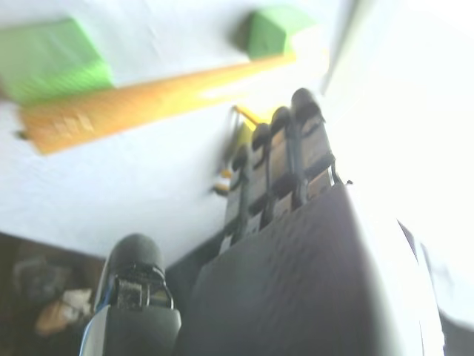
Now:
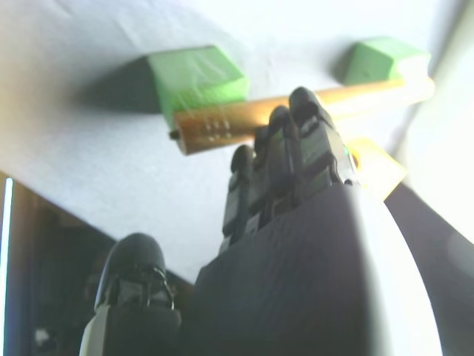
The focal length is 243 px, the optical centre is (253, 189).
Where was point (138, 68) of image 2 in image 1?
out of view
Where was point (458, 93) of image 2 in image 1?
[363, 61]
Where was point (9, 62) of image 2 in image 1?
out of view
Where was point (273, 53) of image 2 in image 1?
[155, 23]
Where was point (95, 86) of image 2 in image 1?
out of view
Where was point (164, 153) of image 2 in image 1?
hidden
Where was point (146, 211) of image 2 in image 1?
[39, 203]
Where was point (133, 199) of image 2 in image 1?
[18, 193]
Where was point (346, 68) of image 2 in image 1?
[248, 38]
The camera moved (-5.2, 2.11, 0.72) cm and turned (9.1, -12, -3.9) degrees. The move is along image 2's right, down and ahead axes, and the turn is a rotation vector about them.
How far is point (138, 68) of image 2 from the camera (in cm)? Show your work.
Same point in image 1: out of view, so can't triangulate
Depth ≈ 20.4 cm
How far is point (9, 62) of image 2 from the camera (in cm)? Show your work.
Same point in image 1: out of view, so can't triangulate
Depth ≈ 16.3 cm
